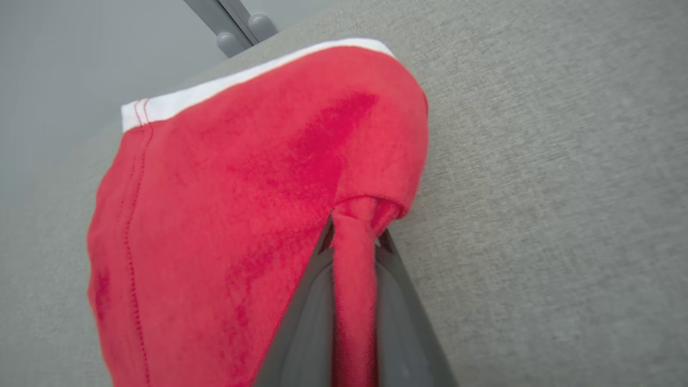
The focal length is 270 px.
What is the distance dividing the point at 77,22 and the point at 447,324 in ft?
2.13

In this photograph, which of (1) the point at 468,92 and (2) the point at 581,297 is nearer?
(2) the point at 581,297

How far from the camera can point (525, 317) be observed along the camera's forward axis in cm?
9.6

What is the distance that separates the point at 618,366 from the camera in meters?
0.08

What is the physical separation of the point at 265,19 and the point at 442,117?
18.38 inches

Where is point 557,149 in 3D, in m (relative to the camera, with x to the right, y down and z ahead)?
(0.091, -0.018, 0.112)

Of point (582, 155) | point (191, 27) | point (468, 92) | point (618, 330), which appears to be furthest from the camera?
point (191, 27)

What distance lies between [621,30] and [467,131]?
9.1 cm

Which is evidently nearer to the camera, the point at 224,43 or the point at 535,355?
the point at 535,355

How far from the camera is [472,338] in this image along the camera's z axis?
0.10m

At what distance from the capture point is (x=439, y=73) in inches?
5.64

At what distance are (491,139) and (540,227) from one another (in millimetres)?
43

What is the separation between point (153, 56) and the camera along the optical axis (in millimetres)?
484

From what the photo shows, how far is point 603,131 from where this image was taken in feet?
0.36

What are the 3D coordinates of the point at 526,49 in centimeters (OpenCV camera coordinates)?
(9.3, -7.3, 13.3)

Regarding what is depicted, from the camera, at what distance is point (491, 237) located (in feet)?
0.35

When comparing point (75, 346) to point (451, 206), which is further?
point (75, 346)

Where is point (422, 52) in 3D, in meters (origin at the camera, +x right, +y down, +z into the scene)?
(0.046, -0.081, 0.152)

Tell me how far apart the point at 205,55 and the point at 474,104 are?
544mm

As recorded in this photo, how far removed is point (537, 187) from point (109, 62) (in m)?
0.68

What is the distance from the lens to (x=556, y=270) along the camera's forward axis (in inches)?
3.85

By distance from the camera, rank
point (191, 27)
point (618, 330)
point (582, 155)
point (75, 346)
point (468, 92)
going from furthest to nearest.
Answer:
point (191, 27), point (75, 346), point (468, 92), point (582, 155), point (618, 330)

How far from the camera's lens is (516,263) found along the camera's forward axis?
0.10 m
